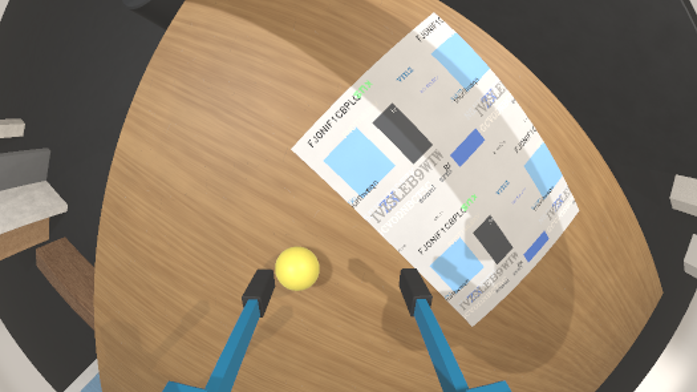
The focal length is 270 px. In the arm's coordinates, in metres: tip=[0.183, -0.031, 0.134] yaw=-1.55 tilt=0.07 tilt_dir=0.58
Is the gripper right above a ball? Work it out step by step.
Ball: at (296, 269)
Going straight down, the gripper lands at: (340, 225)
Gap right in the image ≈ -0.039 m
Gap up in the image ≈ -0.028 m
Image right, in the arm's axes = (cos(yaw), sin(yaw)) = (cos(-1.55), sin(-1.55)) = (0.021, -1.000)
Image up, in the arm's axes = (-sin(yaw), cos(yaw)) = (1.000, 0.021)
Move = gap right * image right + gap up * image up = -0.039 * (0.021, -1.000) + (-0.028) * (1.000, 0.021) = (-0.029, 0.038) m
New position = tip + move = (0.183, -0.031) + (-0.029, 0.038) = (0.154, 0.007) m
Length of the move = sqrt((-0.029)^2 + 0.038^2) = 0.048 m
Lined up (within 0.02 m)? 0.048 >= 0.02, so no
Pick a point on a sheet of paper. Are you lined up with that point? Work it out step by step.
Sheet of paper: at (444, 168)
Going straight down, the gripper lands at: (340, 225)
Gap right in the image ≈ 0.102 m
Gap up in the image ≈ 0.058 m
Image right, in the arm's axes = (cos(yaw), sin(yaw)) = (cos(-1.55), sin(-1.55)) = (0.021, -1.000)
Image up, in the arm's axes = (-sin(yaw), cos(yaw)) = (1.000, 0.021)
Move = gap right * image right + gap up * image up = 0.102 * (0.021, -1.000) + 0.058 * (1.000, 0.021) = (0.060, -0.101) m
New position = tip + move = (0.183, -0.031) + (0.060, -0.101) = (0.243, -0.132) m
Length of the move = sqrt(0.060^2 + (-0.101)^2) = 0.117 m
Lined up (within 0.02 m)? 0.117 >= 0.02, so no
